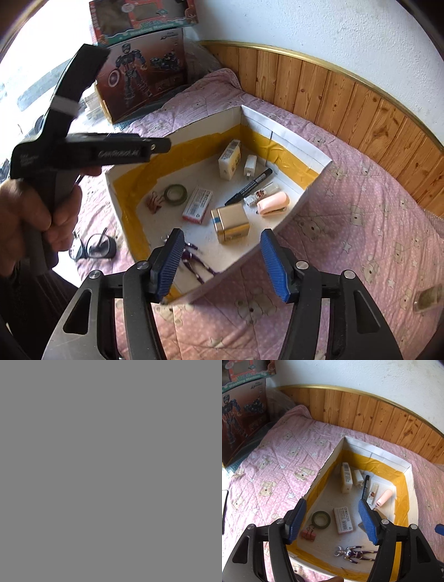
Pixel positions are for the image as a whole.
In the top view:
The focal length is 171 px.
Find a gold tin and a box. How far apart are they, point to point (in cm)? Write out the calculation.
Gold tin: pixel (231, 224), depth ≈ 25.4 cm
Box: pixel (292, 144), depth ≈ 28.6 cm
Gap across the image ≈ 17.6 cm
Depth gap = 28.6 - 25.4 = 3.2 cm
Total distance = √(gap across the image² + depth gap²) = √(17.6² + 3.2²) = 17.9 cm
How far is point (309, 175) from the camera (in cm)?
29.0
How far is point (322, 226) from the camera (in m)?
0.29
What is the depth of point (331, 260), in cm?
24.7
